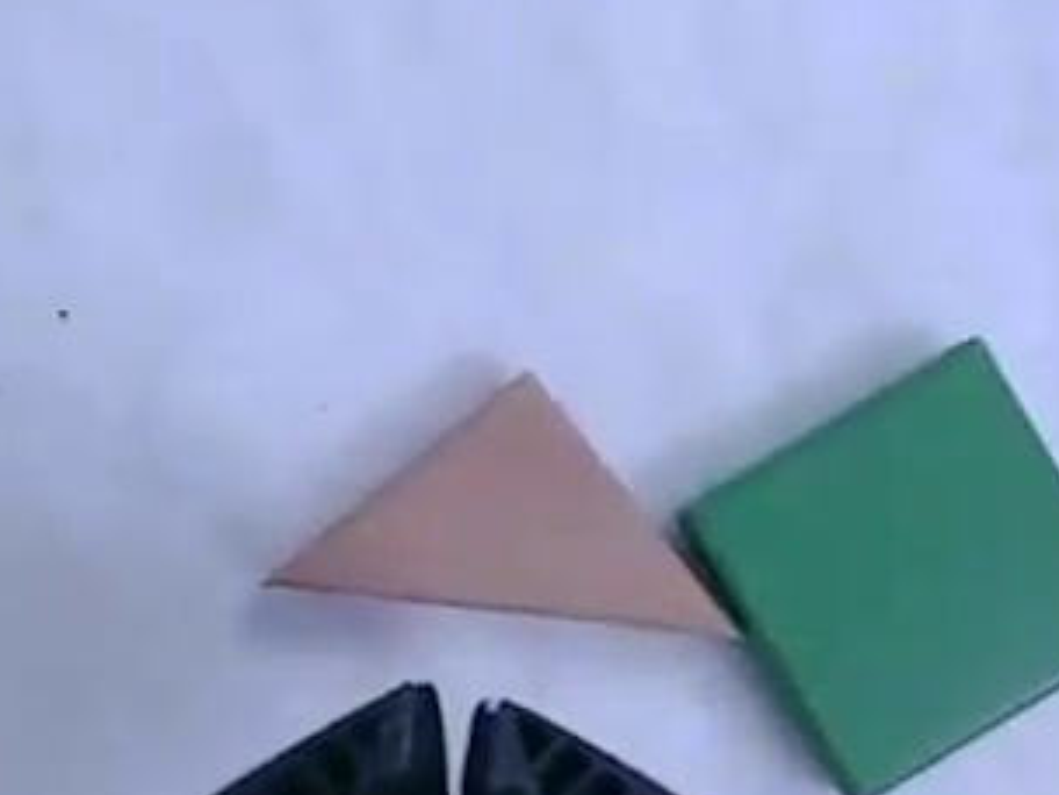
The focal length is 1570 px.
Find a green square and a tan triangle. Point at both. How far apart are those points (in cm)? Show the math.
Green square: pixel (917, 573), depth: about 16.1 cm
Tan triangle: pixel (506, 521), depth: about 16.0 cm
Gap across the image: about 4.2 cm
Depth gap = 16.1 - 16.0 = 0.1 cm
Total distance = sqrt(gap across the image^2 + depth gap^2) = sqrt(4.2^2 + 0.1^2) = 4.2 cm
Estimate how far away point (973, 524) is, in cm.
16.1
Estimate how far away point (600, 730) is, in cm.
16.7
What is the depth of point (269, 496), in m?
0.165
